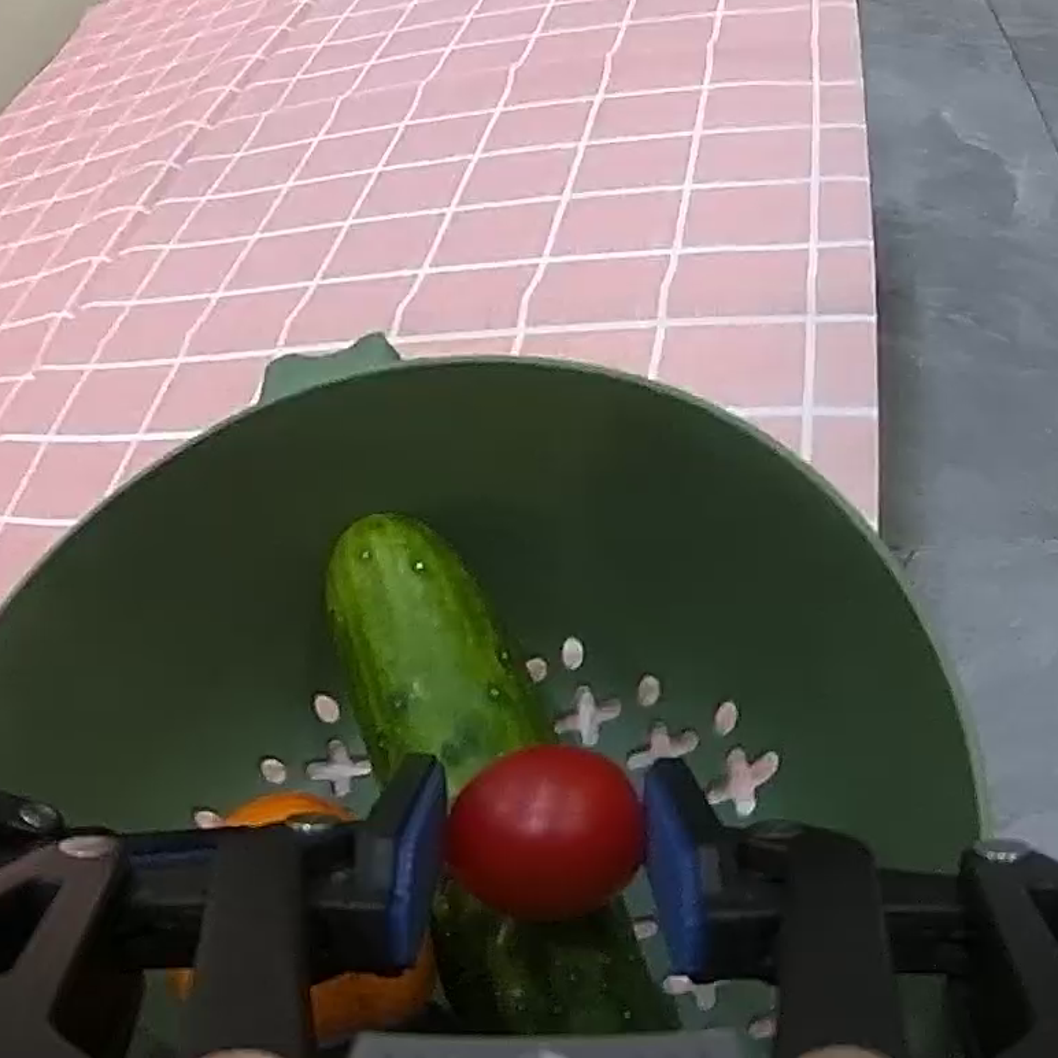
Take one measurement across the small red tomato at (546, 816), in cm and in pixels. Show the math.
Real size ≈ 2.4 cm
Opposite edges: (546, 744), (546, 921)
Size in pixels = 921 - 744 = 177 px
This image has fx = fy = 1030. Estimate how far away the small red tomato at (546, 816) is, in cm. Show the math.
Depth = focal length * real size / size in pixels = 1030 * 2.4 / 177 = 14.0 cm
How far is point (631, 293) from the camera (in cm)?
32.7
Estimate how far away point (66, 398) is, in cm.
38.2
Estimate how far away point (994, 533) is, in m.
0.712
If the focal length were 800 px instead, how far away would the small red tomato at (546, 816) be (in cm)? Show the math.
Depth = focal length * real size / size in pixels = 800 * 2.4 / 177 = 10.8 cm
